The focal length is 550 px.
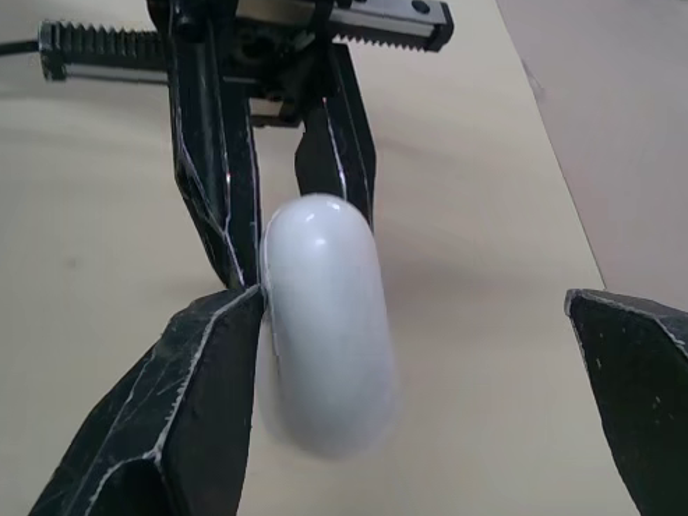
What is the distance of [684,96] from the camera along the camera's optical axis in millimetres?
448

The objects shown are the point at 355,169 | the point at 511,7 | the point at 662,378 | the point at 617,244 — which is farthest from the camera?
the point at 511,7

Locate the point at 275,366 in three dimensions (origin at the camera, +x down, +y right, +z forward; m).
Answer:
(0.022, -0.014, 0.112)

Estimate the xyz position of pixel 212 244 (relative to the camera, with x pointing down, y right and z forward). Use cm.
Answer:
(-0.3, -2.8, 11.8)

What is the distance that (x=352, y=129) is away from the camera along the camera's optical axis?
0.14 metres

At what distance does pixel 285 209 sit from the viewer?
0.350ft

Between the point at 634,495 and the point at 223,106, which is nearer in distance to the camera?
the point at 634,495

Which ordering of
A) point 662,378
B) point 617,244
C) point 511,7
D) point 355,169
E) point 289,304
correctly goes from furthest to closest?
point 511,7
point 617,244
point 355,169
point 289,304
point 662,378

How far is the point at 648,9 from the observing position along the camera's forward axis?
20.35 inches

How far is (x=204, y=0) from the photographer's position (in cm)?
13.0

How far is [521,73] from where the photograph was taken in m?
0.39

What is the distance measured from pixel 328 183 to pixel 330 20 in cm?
4.4

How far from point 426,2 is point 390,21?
0.02 m

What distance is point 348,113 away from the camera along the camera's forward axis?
0.15 m

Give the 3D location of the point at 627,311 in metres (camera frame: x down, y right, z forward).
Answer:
(0.008, 0.043, 0.080)

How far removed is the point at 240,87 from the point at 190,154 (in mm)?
22

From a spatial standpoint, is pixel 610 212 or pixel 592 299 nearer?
pixel 592 299

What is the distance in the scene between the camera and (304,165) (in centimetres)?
16.4

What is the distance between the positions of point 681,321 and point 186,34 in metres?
0.12

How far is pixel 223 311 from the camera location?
3.32 inches

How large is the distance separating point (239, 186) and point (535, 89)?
0.33m

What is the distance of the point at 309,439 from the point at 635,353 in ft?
0.19

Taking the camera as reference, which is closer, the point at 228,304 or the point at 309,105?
the point at 228,304
